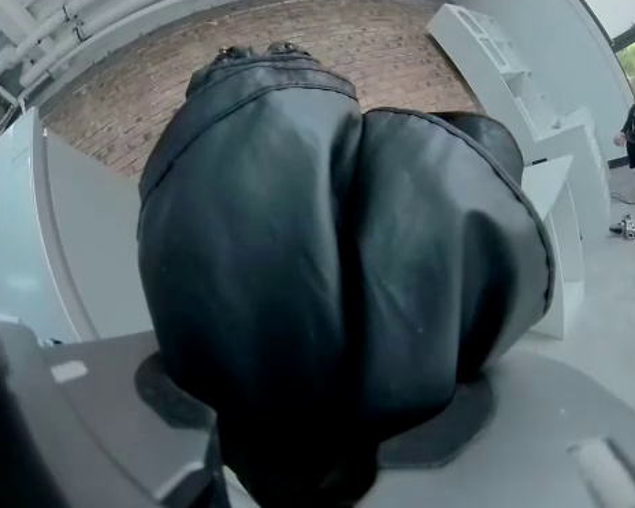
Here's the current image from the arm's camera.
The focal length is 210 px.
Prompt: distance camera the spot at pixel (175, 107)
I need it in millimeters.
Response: 703

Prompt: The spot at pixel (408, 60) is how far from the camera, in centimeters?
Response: 93.1

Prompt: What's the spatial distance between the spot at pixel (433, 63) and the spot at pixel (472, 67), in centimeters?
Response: 29.2

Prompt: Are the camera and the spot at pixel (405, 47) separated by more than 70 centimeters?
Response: Yep

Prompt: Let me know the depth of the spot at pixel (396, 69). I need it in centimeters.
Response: 91.8

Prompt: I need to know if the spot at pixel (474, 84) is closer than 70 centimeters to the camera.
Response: Nope

